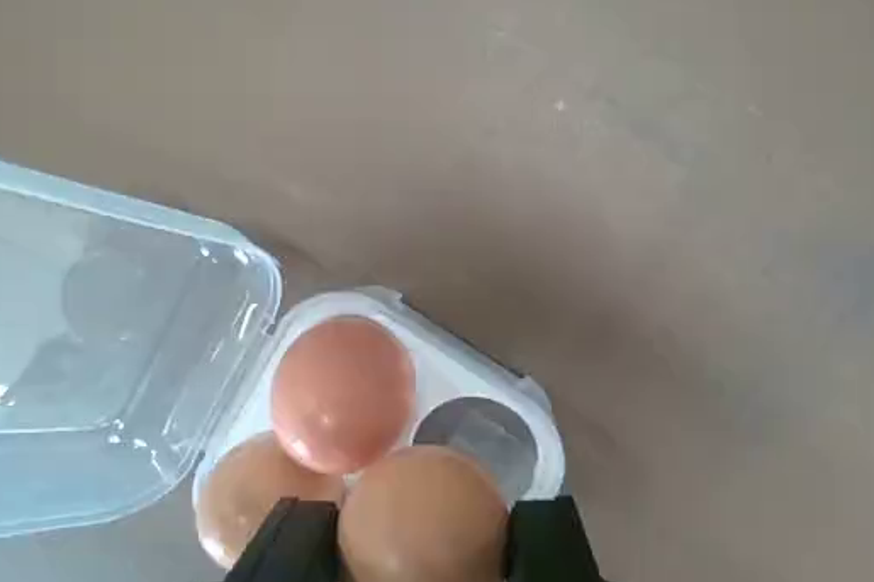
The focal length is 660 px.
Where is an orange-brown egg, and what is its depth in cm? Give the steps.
Pixel: (423, 518)
Edges: (340, 548), (503, 548)
Apparent span = 503 − 340 = 163 px
Real span ≈ 3.1 cm
Distance = focal length × real span / apparent span = 660 × 3.1 / 163 = 12.6 cm
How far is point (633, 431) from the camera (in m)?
0.23
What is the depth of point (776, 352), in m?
0.23
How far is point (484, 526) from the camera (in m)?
0.13
